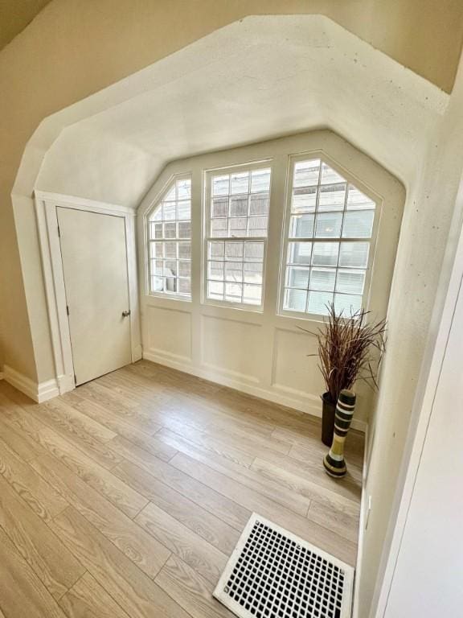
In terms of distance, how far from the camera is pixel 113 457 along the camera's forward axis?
5.71ft

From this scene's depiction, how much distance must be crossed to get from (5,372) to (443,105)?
3.94 metres

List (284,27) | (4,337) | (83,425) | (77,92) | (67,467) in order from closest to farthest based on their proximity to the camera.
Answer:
(284,27)
(77,92)
(67,467)
(83,425)
(4,337)

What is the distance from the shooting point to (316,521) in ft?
4.47

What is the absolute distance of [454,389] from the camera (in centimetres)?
52

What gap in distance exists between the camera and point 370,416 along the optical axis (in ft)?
6.29

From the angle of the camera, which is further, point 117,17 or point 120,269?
point 120,269

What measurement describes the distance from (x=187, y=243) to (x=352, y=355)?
78.5 inches

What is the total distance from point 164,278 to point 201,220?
0.90m

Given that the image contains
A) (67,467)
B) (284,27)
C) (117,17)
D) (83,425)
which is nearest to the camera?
(284,27)

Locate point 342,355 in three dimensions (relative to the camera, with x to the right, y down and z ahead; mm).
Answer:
(779, 326, 1709)

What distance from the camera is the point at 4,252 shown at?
2.27 m

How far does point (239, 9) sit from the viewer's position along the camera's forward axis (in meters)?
0.80

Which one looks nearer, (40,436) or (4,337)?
(40,436)

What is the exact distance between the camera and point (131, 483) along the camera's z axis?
155cm

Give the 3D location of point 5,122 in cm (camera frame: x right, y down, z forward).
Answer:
(-159, -131, 171)

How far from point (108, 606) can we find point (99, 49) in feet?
8.03

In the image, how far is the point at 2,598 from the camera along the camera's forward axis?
103cm

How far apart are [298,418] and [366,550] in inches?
46.9

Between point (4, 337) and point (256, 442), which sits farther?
point (4, 337)

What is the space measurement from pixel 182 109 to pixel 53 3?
74 cm

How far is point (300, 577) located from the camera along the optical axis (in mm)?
1110

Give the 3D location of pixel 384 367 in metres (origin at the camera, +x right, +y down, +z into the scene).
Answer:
(0.95, 0.36, 1.50)
